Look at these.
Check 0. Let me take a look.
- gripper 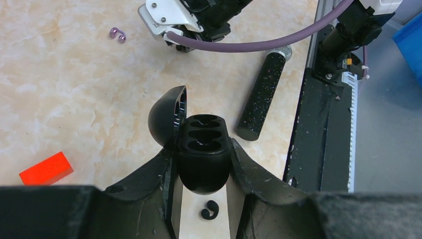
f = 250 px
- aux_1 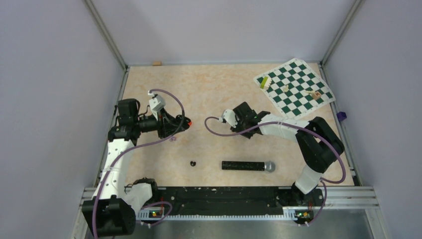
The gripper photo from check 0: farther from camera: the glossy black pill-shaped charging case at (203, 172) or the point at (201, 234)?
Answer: point at (201, 234)
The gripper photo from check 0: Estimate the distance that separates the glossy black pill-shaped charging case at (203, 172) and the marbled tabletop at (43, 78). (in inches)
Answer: 14.5
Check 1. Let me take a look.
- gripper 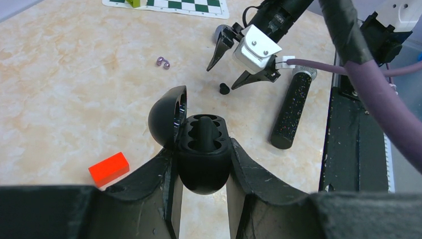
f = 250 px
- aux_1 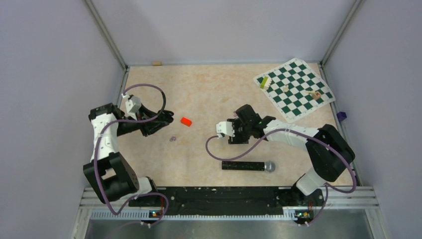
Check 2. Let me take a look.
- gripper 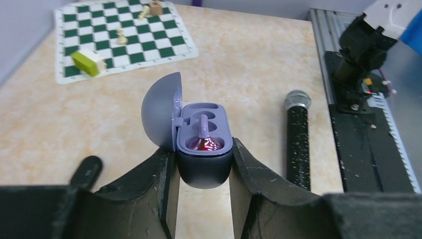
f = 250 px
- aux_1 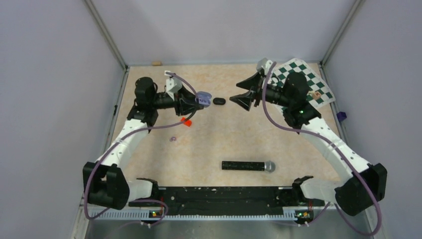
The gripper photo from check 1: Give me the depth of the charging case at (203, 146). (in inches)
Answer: 4.1
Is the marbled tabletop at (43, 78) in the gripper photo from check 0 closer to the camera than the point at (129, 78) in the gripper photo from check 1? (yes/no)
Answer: yes
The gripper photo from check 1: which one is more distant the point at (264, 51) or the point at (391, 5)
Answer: point at (391, 5)
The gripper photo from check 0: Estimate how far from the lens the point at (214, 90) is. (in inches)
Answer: 17.6
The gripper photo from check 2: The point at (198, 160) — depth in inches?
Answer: 4.3
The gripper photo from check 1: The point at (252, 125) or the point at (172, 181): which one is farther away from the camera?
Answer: point at (252, 125)
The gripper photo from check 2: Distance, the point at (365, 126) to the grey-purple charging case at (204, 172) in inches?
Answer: 20.1
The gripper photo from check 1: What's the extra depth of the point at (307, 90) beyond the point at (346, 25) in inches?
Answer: 17.6
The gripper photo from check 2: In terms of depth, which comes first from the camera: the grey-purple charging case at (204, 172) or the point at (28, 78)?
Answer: grey-purple charging case at (204, 172)
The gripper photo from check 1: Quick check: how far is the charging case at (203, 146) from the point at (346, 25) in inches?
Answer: 2.6
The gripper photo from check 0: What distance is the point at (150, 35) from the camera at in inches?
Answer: 17.9
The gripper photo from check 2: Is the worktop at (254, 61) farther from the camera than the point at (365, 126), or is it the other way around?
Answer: worktop at (254, 61)
